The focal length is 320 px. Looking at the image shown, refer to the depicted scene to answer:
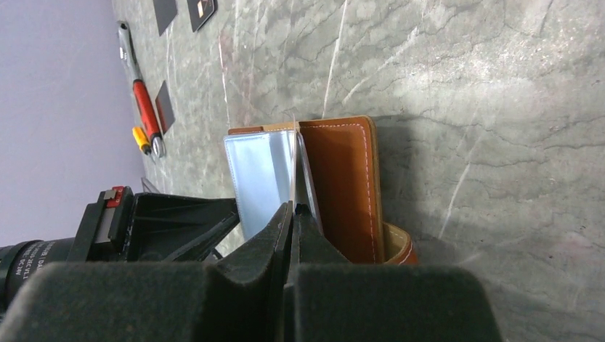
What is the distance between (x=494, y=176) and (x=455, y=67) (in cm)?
3.7

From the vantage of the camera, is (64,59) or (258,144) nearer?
(258,144)

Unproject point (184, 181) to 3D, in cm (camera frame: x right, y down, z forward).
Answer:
(-15.7, 1.5, 42.2)

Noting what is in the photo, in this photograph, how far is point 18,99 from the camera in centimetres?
57.3

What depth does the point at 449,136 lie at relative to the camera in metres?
0.107

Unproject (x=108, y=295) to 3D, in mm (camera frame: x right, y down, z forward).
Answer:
(-19, 12, 31)

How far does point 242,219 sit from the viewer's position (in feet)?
0.758

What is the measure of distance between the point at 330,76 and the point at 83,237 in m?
0.171

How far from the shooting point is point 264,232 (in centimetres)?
10.5

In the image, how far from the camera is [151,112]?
1.591 ft

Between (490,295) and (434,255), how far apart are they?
2.2cm

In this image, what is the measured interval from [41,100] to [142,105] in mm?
265

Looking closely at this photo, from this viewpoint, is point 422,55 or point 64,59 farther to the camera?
point 64,59

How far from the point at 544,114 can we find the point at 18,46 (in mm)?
772

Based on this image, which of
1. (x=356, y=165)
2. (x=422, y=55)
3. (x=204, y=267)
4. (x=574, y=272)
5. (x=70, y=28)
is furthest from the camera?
(x=70, y=28)

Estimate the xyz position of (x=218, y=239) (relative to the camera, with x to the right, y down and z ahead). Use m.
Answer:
(-0.062, 0.051, 0.235)

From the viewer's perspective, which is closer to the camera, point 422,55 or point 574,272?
point 574,272

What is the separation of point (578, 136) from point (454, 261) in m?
0.058

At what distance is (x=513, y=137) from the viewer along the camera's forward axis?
0.298 ft

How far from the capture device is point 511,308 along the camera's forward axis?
0.332 feet

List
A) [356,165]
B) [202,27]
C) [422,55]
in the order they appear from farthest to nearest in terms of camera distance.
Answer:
[202,27] > [356,165] > [422,55]

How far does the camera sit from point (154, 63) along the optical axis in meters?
0.430

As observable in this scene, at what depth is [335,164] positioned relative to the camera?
144 mm
